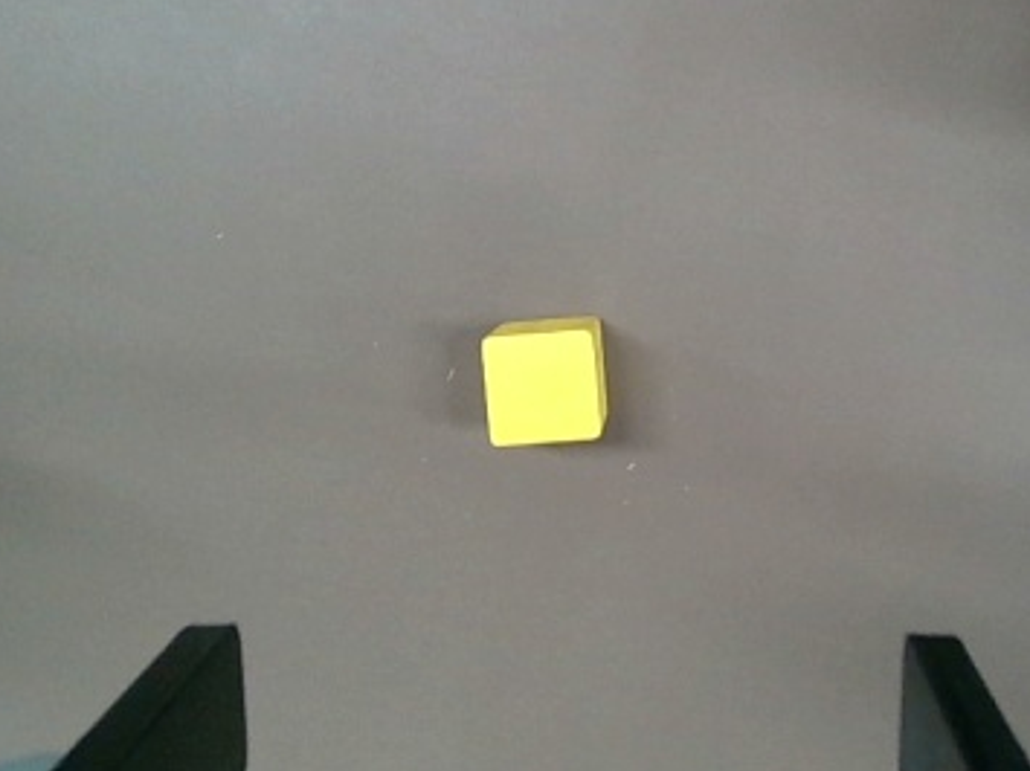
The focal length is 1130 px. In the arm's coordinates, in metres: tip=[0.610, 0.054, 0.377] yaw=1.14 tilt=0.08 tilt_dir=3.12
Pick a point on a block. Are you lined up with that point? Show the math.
Block: at (544, 366)
Going straight down, the gripper lands at: (652, 342)
Error right in the picture ≈ -0.047 m
Error up in the picture ≈ -0.004 m
Picture right, in the arm's axes = (cos(yaw), sin(yaw)) = (cos(1.14), sin(1.14)) = (0.418, 0.909)
Picture up, in the arm's axes = (-sin(yaw), cos(yaw)) = (-0.909, 0.418)
Move = error right × picture right + error up × picture up = -0.047 × (0.418, 0.909) + (-0.004) × (-0.909, 0.418) = (-0.016, -0.044) m
New position = tip + move = (0.610, 0.054) + (-0.016, -0.044) = (0.594, 0.010) m
Distance to move = √((-0.016)² + (-0.044)²) = 0.047 m
Lined up (within 0.02 m)? 0.047 ≥ 0.02, so no
